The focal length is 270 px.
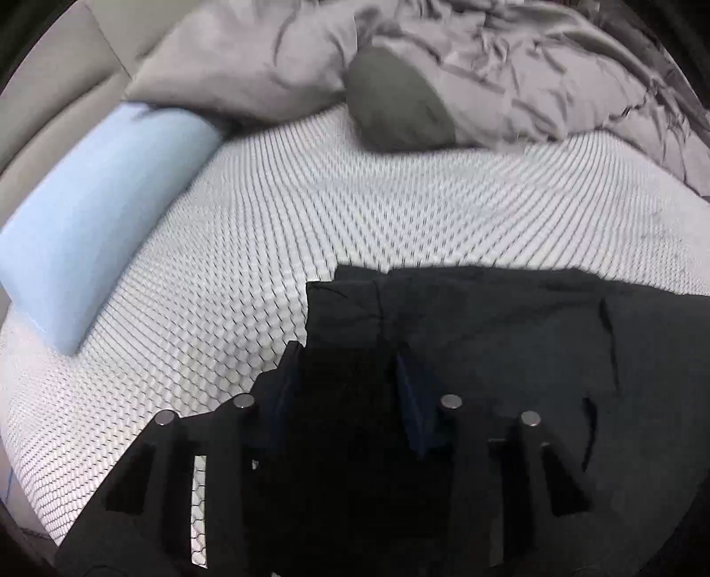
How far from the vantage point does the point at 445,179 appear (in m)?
0.240

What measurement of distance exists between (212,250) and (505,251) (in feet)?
0.833

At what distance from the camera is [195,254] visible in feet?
0.792

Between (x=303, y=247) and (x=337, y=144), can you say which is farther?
(x=337, y=144)

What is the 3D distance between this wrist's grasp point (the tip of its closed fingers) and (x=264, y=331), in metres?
0.074

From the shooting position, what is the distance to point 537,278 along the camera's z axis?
6.05 inches

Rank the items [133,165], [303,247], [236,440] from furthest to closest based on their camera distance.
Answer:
1. [133,165]
2. [303,247]
3. [236,440]

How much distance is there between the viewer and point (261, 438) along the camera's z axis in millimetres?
62

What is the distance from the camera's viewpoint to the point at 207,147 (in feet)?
1.277

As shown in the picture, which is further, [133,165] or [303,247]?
[133,165]

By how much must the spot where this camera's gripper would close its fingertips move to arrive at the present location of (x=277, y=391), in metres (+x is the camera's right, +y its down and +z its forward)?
(-0.023, 0.001, -0.047)

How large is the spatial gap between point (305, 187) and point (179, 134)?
0.953 ft

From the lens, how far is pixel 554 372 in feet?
0.378

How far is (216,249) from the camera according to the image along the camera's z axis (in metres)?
0.239

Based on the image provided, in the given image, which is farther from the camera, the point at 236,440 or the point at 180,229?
the point at 180,229

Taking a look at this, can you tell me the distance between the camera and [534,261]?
172 mm

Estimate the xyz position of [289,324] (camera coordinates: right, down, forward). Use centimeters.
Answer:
(-3.8, 2.7, 17.9)

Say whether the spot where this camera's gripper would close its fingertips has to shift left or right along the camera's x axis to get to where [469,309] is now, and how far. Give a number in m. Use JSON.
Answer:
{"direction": "right", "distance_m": 0.069}

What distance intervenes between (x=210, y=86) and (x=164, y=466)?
525 millimetres

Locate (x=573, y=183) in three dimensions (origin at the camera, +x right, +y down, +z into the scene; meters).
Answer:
(0.256, -0.113, 0.216)

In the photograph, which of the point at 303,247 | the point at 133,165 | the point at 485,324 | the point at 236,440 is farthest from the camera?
the point at 133,165

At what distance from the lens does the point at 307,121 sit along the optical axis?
1.215 feet

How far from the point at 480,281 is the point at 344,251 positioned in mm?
101

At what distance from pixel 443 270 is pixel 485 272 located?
0.093 feet

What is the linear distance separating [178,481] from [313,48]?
507 millimetres

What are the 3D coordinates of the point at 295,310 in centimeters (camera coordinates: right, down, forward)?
(-3.5, 1.8, 18.5)

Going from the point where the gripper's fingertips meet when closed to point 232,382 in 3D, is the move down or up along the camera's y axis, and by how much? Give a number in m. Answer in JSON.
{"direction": "down", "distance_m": 0.031}
